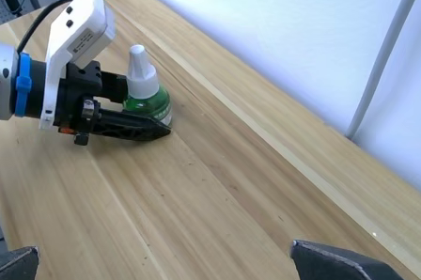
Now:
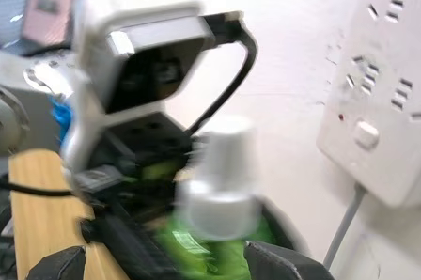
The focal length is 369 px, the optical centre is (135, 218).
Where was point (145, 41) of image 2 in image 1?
out of view
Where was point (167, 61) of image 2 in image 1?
moved
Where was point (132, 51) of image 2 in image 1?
out of view
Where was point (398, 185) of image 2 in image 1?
out of view
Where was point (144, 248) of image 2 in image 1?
moved
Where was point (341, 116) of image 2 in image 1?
out of view
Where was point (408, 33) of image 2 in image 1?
out of view
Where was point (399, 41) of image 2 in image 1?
out of view
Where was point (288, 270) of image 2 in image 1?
on the gripper
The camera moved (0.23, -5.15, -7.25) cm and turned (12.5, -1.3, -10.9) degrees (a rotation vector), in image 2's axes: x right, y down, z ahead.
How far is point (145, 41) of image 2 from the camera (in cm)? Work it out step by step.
Same point in image 1: out of view, so can't triangulate
Estimated depth ~ 13.4 cm
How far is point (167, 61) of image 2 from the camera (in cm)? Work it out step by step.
Same point in image 1: it moved, so can't triangulate
Estimated depth ~ 14.8 cm
